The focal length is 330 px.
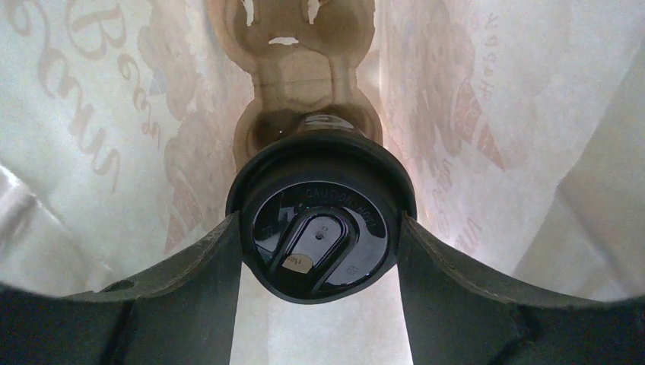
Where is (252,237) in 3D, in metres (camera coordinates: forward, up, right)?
(0.138, -0.023, -0.031)

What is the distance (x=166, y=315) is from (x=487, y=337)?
64 millimetres

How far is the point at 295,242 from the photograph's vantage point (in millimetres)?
141

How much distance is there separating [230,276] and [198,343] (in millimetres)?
30

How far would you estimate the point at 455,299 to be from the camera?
0.078 meters

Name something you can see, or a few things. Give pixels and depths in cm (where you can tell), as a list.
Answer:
- brown pulp tray (304, 76)
- coffee cup (320, 228): 13.7 cm
- paper bag (106, 137)

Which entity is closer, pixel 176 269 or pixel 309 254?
pixel 176 269

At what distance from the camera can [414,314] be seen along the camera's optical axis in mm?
113

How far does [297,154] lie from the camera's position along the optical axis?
0.439 feet

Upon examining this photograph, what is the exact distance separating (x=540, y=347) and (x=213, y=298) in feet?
0.260

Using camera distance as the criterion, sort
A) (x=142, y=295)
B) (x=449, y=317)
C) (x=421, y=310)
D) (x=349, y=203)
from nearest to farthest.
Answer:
(x=142, y=295)
(x=449, y=317)
(x=421, y=310)
(x=349, y=203)

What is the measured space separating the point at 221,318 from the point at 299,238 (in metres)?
0.047

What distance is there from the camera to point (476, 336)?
6.8cm

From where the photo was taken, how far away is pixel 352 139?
0.134 meters

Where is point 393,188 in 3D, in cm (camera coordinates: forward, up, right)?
(14.0, -0.3, 2.9)

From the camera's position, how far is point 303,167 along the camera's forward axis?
0.127 meters

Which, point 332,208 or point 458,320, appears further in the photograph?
point 332,208

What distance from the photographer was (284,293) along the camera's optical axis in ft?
0.496
